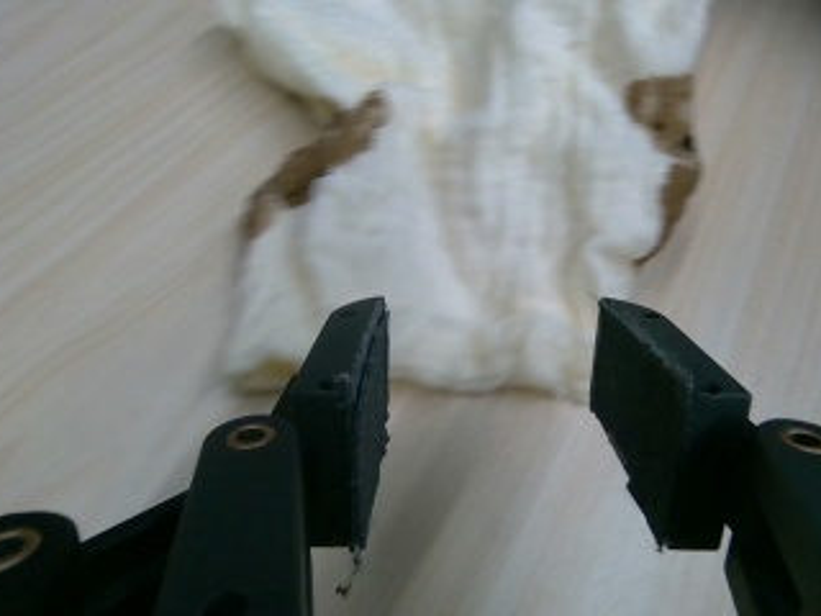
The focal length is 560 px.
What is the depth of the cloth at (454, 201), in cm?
19.8
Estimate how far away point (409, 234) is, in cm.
18.1
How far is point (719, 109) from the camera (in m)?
0.24
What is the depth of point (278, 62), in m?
0.21
